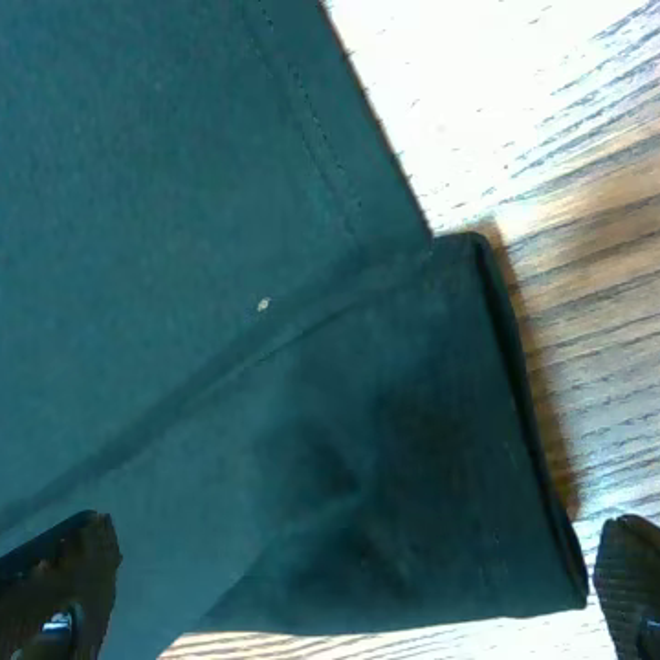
Operator: Side of the garment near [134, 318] with respect to the end effector: left or right?
Robot: Left.
Operator: Give the along-axis distance from the fingertip plane to the garment. (Unit: millimeters)
Robot: 92 millimeters.
